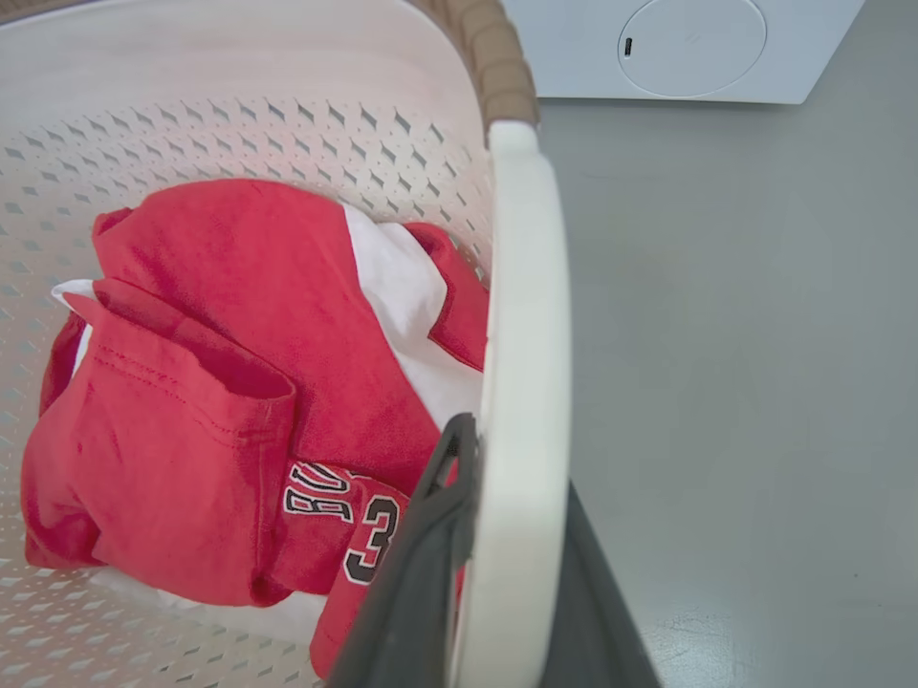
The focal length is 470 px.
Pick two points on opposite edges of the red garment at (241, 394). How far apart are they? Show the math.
Actual size: about 14.5 cm
Edges: (166, 590), (318, 197)
Apparent size = sqrt((318 - 166)^2 + (590 - 197)^2) = 421 px
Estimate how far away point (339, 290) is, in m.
0.161
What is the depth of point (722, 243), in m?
0.406
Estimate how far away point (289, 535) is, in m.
0.151
